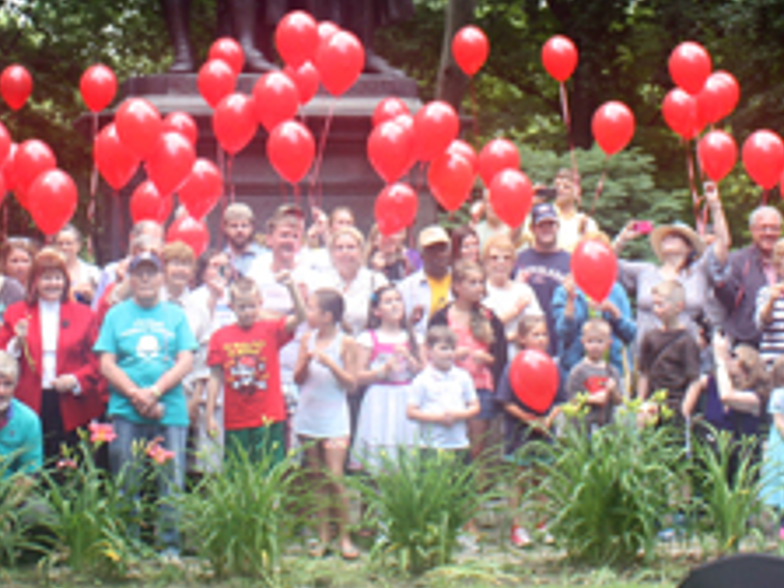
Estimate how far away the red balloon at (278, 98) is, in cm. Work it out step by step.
Opposite edges: (262, 75), (286, 121)
Physical span ≈ 31.7 cm
Apparent span = √((286 - 262)² + (121 - 75)²) = 52 px
Focal length ≈ 1620 px
Depth = focal length · physical span / apparent span = 1620 · 31.7 / 52 = 987.6 cm
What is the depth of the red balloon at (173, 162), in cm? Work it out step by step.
Opposite edges: (187, 138), (158, 189)
Physical span ≈ 33.4 cm
Apparent span = √((187 - 158)² + (189 - 138)²) = 59 px
Depth = focal length · physical span / apparent span = 1620 · 33.4 / 59 = 917.1 cm
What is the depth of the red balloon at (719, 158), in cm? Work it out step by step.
Opposite edges: (717, 129), (717, 182)
Physical span ≈ 34.8 cm
Apparent span = 182 - 129 = 53 px
Depth = focal length · physical span / apparent span = 1620 · 34.8 / 53 = 1063.7 cm
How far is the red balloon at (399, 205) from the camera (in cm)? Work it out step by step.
Opposite edges: (396, 182), (396, 232)
Physical span ≈ 29.2 cm
Apparent span = 232 - 182 = 50 px
Depth = focal length · physical span / apparent span = 1620 · 29.2 / 50 = 946.1 cm
